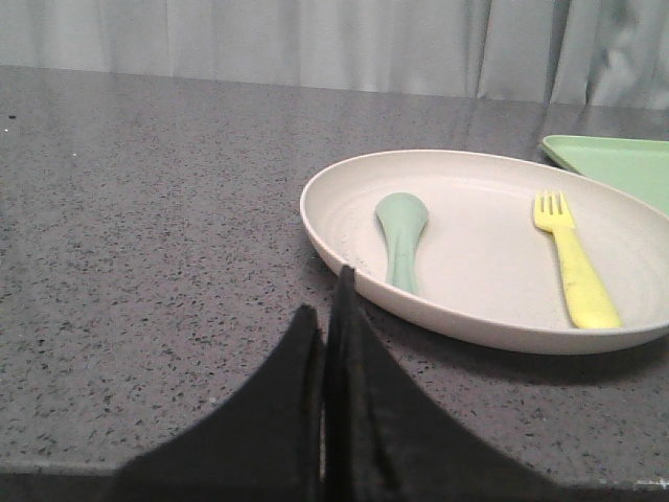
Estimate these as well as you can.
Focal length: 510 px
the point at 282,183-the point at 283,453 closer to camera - The point at 283,453
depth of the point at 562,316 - 26.3 centimetres
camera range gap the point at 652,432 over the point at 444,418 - 12.4 centimetres
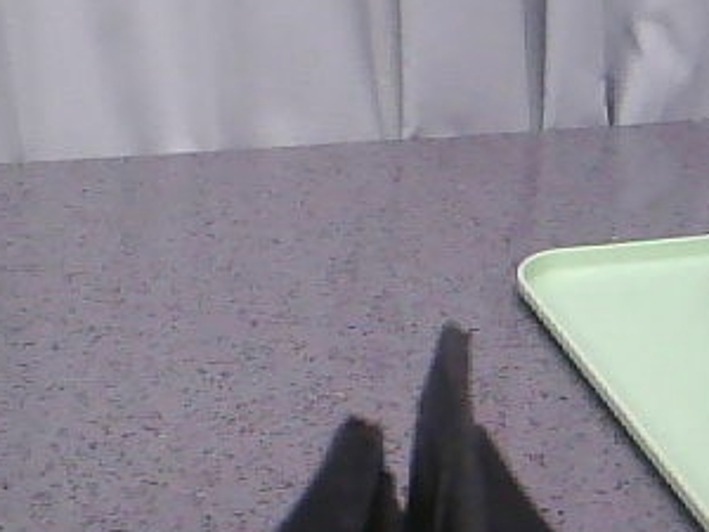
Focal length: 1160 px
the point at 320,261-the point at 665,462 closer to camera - The point at 665,462
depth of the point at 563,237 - 67.8 centimetres
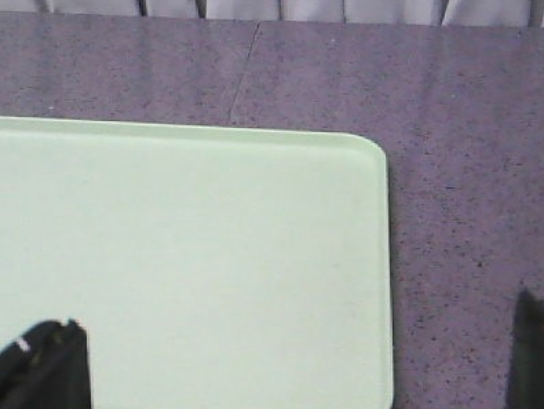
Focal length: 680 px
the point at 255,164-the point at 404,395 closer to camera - The point at 404,395
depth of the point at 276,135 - 52.2 centimetres
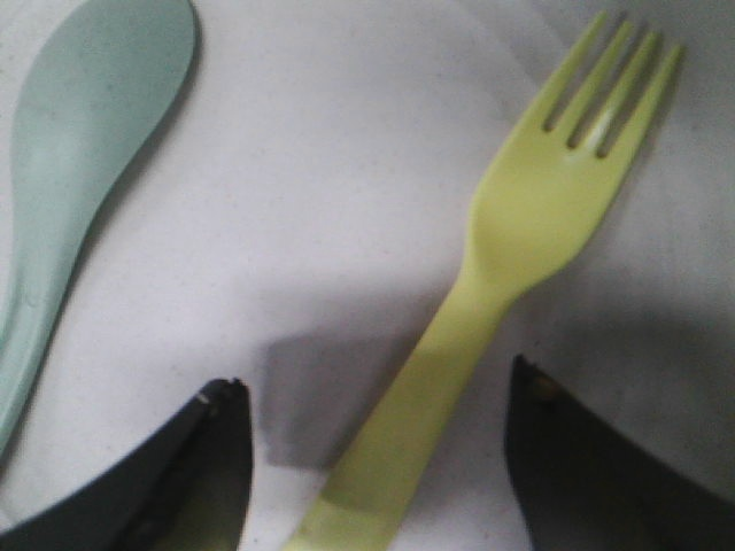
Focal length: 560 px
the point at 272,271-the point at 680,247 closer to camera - The point at 680,247
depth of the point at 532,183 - 11.9 centimetres
